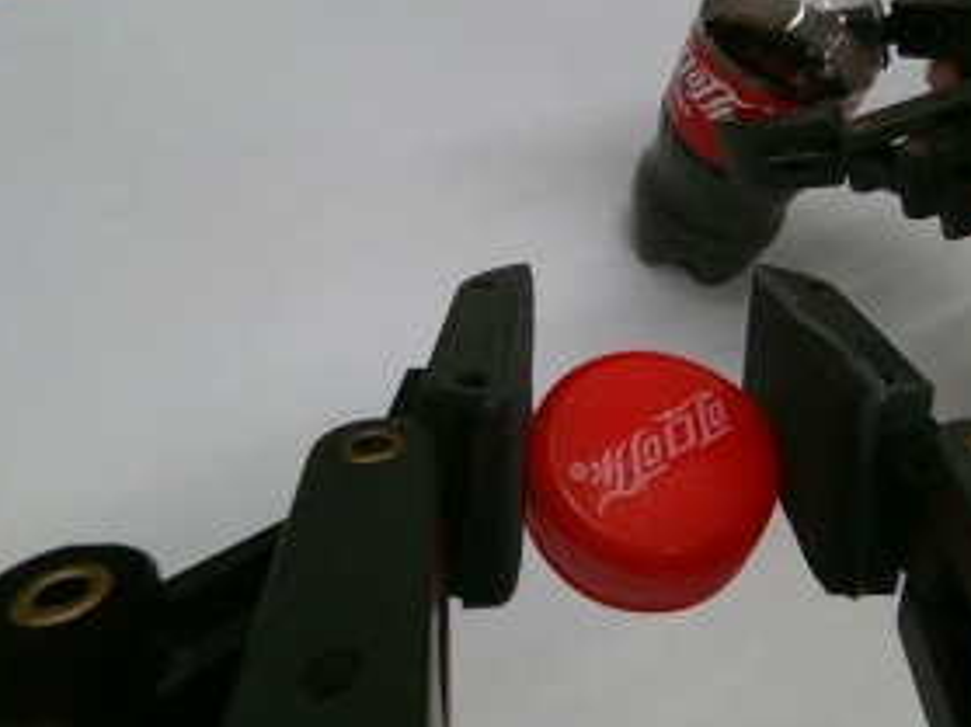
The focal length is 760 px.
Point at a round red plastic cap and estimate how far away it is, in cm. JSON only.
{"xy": [652, 457], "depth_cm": 9.2}
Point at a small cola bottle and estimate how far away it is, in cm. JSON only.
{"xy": [784, 53], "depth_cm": 23.3}
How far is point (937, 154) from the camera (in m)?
0.194
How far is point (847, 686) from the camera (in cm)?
23.7
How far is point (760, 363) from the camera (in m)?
0.110
